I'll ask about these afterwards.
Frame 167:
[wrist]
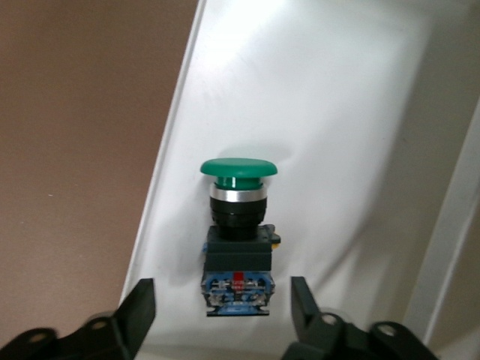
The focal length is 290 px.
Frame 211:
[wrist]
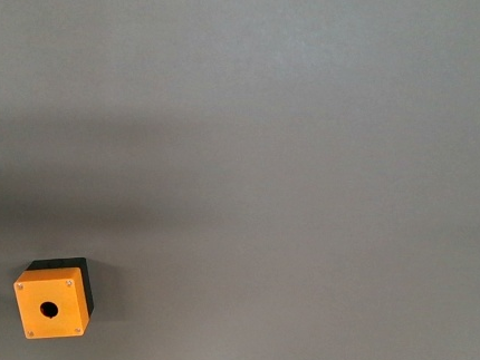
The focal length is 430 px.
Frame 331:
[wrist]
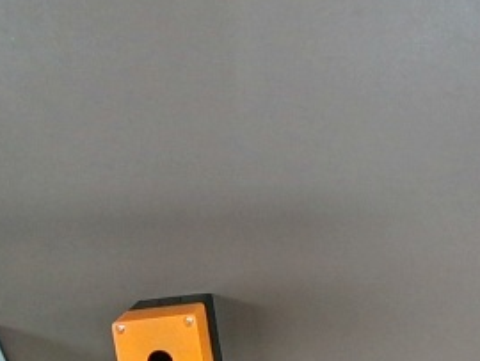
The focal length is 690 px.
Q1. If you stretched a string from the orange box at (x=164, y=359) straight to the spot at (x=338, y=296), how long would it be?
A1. ~16 cm

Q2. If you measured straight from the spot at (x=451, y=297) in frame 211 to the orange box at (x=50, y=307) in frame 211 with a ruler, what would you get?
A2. Close to 53 cm.

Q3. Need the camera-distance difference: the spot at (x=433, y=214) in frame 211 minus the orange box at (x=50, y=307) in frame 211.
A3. Something like 8 cm.

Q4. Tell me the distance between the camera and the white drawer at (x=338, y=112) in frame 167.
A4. The white drawer at (x=338, y=112) in frame 167 sits about 23 cm away.

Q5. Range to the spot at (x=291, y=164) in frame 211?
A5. Roughly 54 cm from the viewpoint.

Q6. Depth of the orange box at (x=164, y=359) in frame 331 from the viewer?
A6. Approximately 60 cm.

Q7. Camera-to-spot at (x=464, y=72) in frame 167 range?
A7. About 22 cm from the camera.

